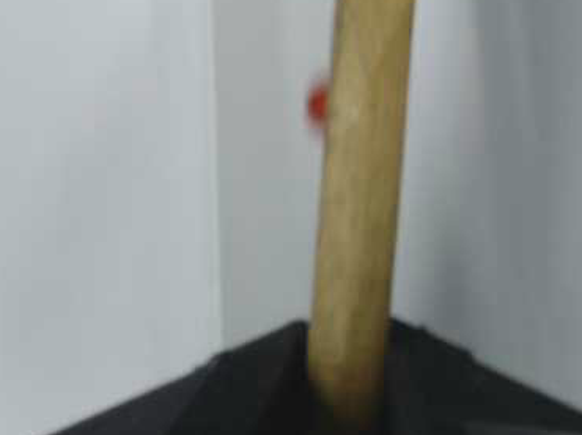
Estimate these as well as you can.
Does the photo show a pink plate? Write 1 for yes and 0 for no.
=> 0
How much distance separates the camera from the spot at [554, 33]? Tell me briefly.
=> Depth: 9.4 inches.
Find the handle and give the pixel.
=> [360, 168]
